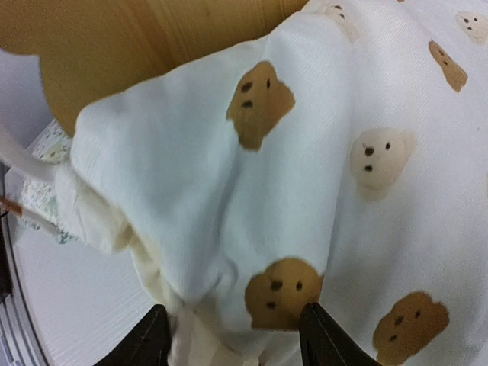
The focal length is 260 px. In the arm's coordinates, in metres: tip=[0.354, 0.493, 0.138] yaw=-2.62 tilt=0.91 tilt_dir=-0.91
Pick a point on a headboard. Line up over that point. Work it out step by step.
Headboard: pixel (97, 47)
Where the gripper would land: (239, 316)
Offset right in the picture ~ -0.073 m
Offset up in the picture ~ 0.134 m
Picture right, in the arm's axes = (cos(yaw), sin(yaw)) = (cos(-2.62), sin(-2.62)) = (-0.867, -0.498)
Picture up, in the arm's axes = (-sin(yaw), cos(yaw)) = (0.498, -0.867)
Move = offset right * picture right + offset up * picture up = -0.073 * (-0.867, -0.498) + 0.134 * (0.498, -0.867) = (0.130, -0.080) m
New position = tip + move = (0.354, 0.493) + (0.130, -0.080) = (0.484, 0.413) m
Length of the move = sqrt(0.130**2 + (-0.080)**2) = 0.153 m
Already lined up (within 0.02 m)? 0.153 >= 0.02, so no
